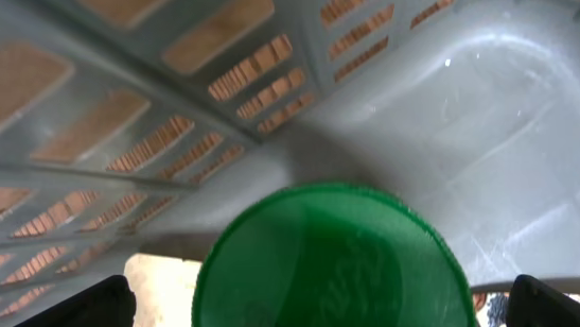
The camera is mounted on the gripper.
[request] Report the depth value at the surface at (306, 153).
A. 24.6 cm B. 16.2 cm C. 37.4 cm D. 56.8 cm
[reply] B
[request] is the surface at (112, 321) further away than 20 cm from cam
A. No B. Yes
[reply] A
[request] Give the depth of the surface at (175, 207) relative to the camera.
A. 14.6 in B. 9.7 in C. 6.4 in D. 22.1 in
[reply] C
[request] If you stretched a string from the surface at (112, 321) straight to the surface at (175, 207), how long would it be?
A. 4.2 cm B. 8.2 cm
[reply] B
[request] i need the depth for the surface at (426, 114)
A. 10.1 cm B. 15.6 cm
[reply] B
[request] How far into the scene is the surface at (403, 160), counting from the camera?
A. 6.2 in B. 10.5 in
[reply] A
